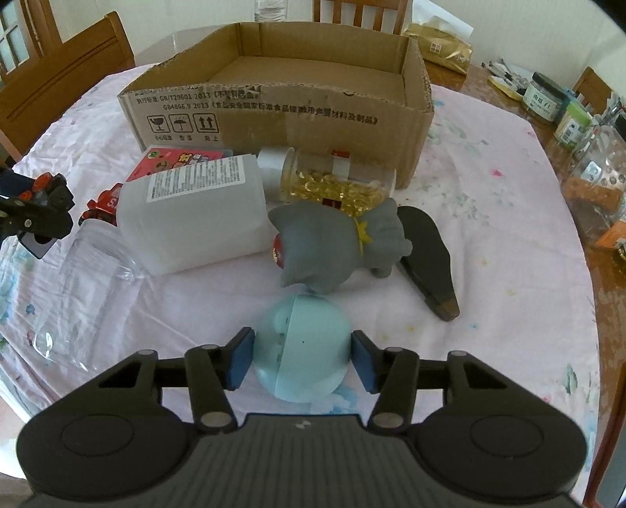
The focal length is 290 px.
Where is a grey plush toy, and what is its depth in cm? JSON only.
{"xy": [320, 244], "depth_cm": 15.2}
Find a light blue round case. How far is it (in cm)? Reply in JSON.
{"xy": [301, 358], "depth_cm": 12.6}
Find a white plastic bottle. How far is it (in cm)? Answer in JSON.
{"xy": [200, 214], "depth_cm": 14.3}
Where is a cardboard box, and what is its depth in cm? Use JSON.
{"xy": [313, 87], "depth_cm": 15.8}
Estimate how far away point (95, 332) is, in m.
0.162
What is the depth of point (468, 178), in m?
0.234
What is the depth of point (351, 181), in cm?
18.0
